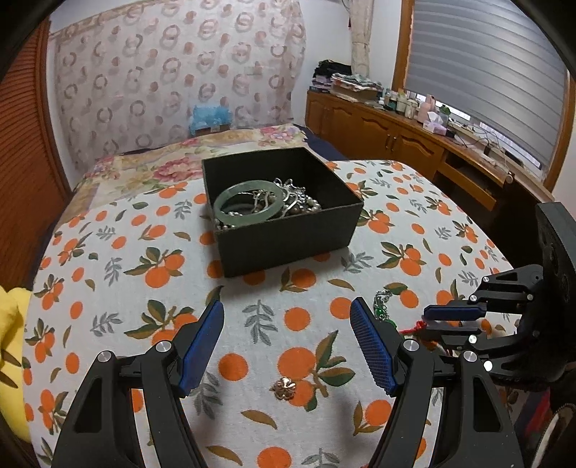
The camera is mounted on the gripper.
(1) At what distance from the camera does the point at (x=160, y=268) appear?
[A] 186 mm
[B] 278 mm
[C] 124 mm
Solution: A
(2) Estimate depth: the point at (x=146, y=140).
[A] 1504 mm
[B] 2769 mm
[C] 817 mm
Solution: A
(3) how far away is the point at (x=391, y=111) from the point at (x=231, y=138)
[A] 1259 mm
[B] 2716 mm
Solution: A
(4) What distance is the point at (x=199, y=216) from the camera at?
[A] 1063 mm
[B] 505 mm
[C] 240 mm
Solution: C
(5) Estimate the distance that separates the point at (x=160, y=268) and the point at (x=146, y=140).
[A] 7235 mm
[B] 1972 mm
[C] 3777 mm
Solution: B
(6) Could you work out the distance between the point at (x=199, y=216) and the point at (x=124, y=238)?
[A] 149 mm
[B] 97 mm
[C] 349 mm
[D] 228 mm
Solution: B
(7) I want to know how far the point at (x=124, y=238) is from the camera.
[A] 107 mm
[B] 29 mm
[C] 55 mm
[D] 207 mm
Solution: D
